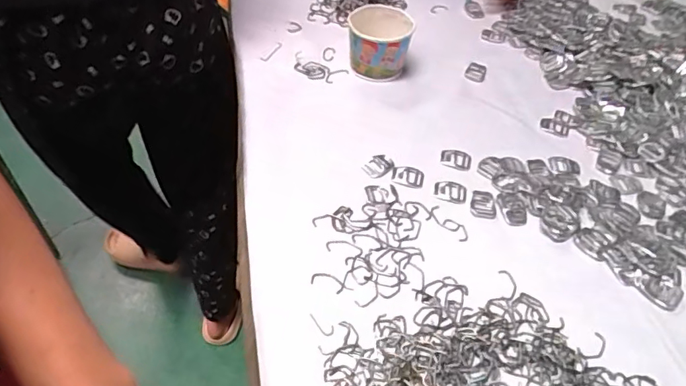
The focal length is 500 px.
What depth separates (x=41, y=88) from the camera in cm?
64.7

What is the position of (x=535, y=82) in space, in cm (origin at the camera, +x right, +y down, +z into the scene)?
(29.8, -17.1, 77.7)

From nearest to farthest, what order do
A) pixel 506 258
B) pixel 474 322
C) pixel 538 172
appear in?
pixel 474 322
pixel 506 258
pixel 538 172

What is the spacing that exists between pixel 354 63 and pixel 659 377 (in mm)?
525

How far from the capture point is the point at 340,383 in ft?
1.449

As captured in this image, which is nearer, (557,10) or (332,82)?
(332,82)

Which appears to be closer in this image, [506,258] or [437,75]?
[506,258]

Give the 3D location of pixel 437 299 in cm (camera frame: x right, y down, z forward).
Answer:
(9.5, 10.7, 50.5)

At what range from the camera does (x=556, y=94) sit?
759mm

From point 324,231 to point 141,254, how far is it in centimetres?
91.0

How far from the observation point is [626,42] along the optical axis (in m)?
0.850

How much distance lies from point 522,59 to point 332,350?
59.6 centimetres

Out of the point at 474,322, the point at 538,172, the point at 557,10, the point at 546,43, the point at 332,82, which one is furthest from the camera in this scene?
the point at 557,10

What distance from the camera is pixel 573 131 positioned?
0.706 metres

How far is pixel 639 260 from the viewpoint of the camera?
54.8 cm

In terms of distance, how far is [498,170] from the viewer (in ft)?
2.069

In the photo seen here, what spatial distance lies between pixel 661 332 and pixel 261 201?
43.6cm

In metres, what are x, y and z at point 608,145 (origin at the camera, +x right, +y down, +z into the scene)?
(0.360, -0.065, 0.681)

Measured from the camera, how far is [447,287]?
0.513 m

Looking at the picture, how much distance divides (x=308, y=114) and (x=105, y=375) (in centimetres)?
47.5

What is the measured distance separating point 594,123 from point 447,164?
0.246m

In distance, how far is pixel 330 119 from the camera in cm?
67.9

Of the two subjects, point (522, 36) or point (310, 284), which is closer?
point (310, 284)
